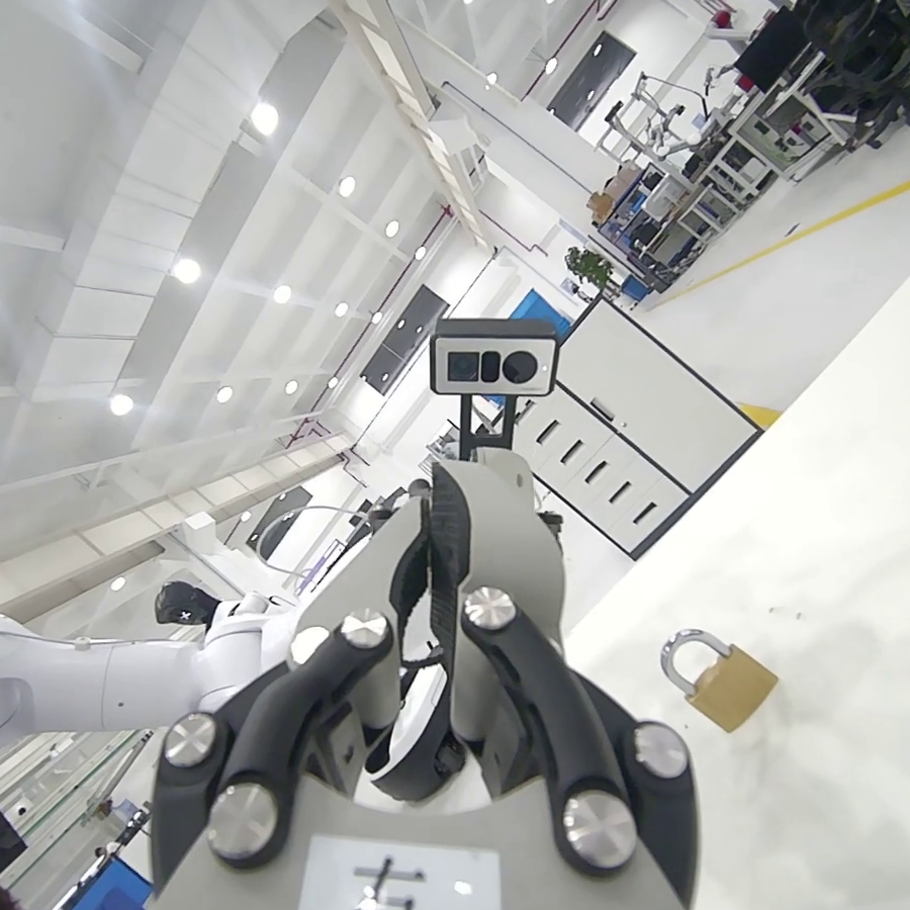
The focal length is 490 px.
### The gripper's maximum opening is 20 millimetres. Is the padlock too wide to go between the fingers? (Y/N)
Y

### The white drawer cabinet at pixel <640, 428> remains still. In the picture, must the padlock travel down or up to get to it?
up

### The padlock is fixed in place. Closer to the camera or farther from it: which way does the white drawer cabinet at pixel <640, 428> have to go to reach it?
closer

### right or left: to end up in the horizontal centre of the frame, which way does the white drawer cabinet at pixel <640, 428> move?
left

